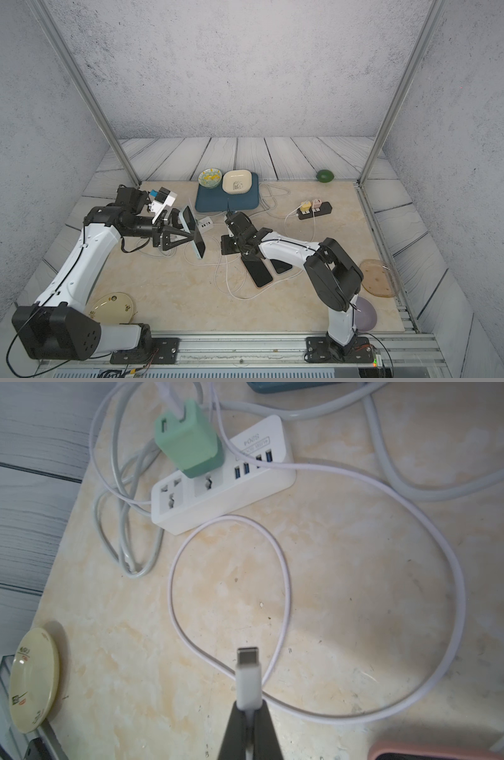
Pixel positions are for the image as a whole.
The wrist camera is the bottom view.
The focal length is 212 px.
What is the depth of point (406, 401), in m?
0.160
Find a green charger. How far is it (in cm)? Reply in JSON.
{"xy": [187, 441], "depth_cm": 16.9}
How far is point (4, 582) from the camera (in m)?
0.387
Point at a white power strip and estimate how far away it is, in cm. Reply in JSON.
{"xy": [223, 490], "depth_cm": 19.3}
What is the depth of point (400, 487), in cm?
15.4
